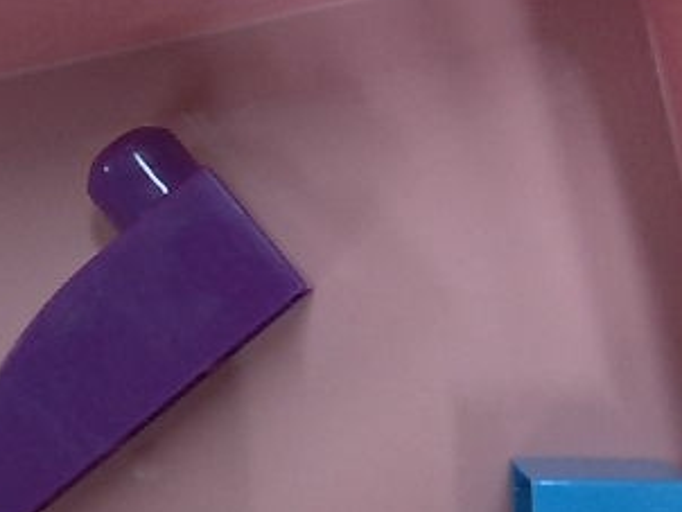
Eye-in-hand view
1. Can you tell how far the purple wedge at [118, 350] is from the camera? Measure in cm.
Roughly 24.6 centimetres from the viewpoint.
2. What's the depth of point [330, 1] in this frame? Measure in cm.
Maybe 27.7 centimetres.
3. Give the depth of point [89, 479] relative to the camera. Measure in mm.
Roughly 276 millimetres.
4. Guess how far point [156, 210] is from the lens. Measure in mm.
About 246 millimetres.
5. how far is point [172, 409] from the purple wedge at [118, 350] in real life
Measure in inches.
Roughly 1.4 inches in a straight line.
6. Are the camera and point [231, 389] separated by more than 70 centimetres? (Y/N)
N
